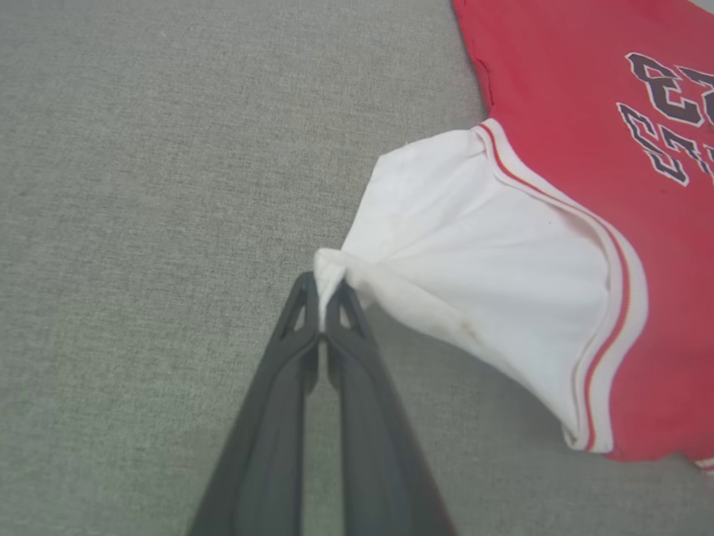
### what depth is the point at <21, 308> at
133 millimetres

### Please compare the point at <709, 324> and the point at <140, 30> and say which is nearer to the camera.
the point at <709, 324>

### How far off is the point at <559, 168> from whoever took this picture?
198 millimetres

### how far is the point at <559, 168> from the point at <401, 235> in real life
104 millimetres

### need distance the point at <709, 324> to the point at <140, 30>
341 millimetres

### How distant is the point at <196, 234> from the point at <21, 308>?
73 millimetres

### Compute the depth of the point at <401, 235> in camera coordinates.
160 millimetres

### What's the distance to the point at <196, 234> from the camera position?
154 millimetres

